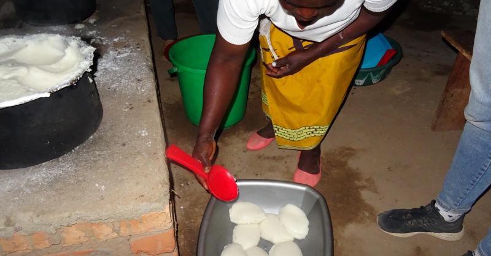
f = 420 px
Q1. Which of these two is further from the camera: the pink sandal at (307, 176), the red plastic scoop?
A1. the pink sandal

Q2. Could you figure out which of the spot at pixel (53, 95) and the wooden plank at (454, 98) is farther away?
A2. the wooden plank at (454, 98)

Q3. Tell me whether the spot at pixel (21, 48) is closer to the camera than the white nsima portion at (246, 214).
A3. yes

Q4. Work out which of the spot at pixel (479, 83) and the black sneaker at (420, 223) is closer to the camera.
A4. the spot at pixel (479, 83)

Q5. What's the distance to the spot at pixel (330, 85) from the camera position? A rough figure will do.
A5. 127 centimeters

Q6. If you measured straight from the wooden plank at (454, 98) to the pink sandal at (307, 176) with a ruler, what would you get? A rough figure will do.
A6. 68 centimeters

